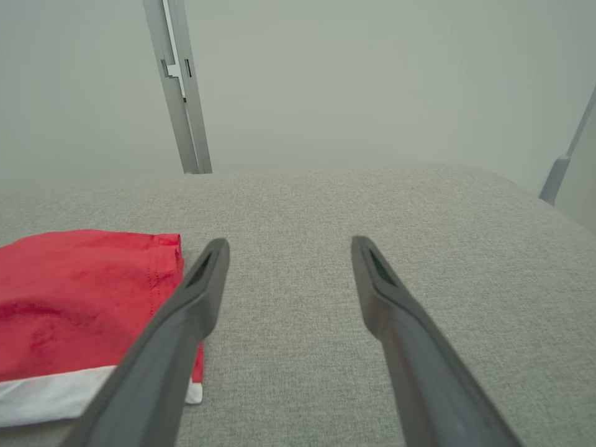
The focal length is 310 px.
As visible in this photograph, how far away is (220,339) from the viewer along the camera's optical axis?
0.685ft

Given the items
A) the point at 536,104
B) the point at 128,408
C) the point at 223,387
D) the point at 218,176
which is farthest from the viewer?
the point at 536,104

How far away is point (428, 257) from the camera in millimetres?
282

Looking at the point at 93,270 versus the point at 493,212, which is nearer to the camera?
the point at 93,270

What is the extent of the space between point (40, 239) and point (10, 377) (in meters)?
0.129

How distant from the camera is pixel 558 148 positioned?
2.674 feet

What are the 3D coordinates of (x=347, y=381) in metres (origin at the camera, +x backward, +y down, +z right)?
(-0.190, 0.097, 0.031)

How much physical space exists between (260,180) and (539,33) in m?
0.709

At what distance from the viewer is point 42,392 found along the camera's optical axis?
153 millimetres

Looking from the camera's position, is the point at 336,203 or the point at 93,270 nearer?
the point at 93,270

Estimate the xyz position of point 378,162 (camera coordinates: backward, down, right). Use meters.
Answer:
(-0.791, -0.154, 0.203)

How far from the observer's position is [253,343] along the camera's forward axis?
0.208 meters

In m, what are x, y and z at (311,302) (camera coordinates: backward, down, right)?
(-0.237, 0.061, 0.011)

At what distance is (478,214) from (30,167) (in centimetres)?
97.0

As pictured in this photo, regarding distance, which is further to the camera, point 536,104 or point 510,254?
point 536,104

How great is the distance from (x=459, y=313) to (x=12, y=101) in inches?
37.10

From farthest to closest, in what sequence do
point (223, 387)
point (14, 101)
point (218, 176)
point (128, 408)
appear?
1. point (14, 101)
2. point (218, 176)
3. point (223, 387)
4. point (128, 408)

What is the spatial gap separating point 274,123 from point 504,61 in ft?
1.728

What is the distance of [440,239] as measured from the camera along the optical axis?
30.6 centimetres

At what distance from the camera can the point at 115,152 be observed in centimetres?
73.0

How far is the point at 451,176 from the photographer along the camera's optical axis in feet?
1.480

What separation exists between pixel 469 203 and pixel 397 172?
0.392 ft

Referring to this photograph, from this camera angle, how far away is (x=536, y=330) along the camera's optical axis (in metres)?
0.218
